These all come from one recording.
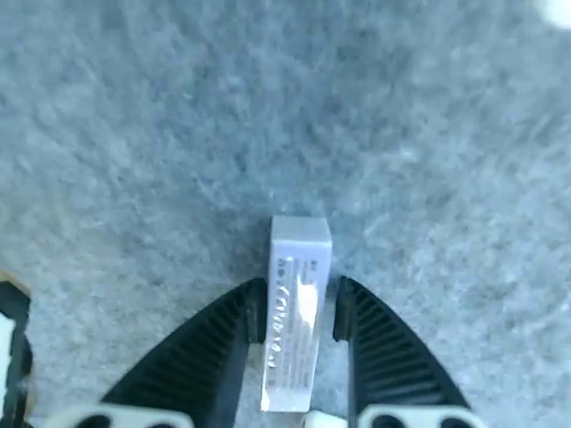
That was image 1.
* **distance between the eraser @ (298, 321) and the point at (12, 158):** 8.7 cm
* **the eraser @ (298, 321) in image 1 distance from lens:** 10.1 cm
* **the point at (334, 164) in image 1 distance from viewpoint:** 10.6 cm
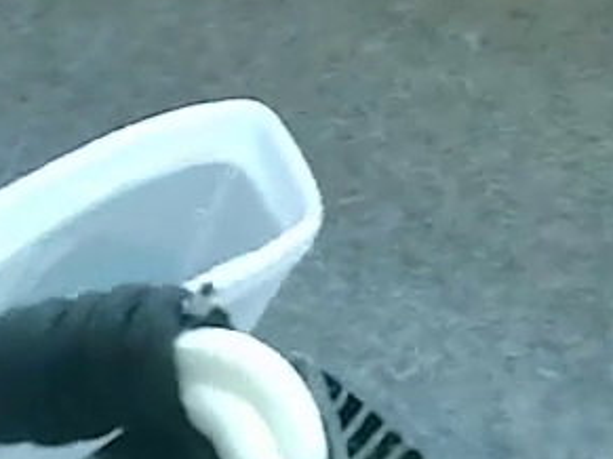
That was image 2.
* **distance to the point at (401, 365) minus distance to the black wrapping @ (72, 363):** 24.1 cm
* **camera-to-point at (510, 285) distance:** 37.3 cm
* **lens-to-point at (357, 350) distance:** 36.0 cm
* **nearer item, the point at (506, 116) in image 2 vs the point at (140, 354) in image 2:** the point at (140, 354) in image 2
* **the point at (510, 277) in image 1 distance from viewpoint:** 11.8 cm
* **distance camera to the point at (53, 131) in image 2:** 43.4 cm
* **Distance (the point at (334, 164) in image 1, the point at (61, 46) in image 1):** 7.2 cm
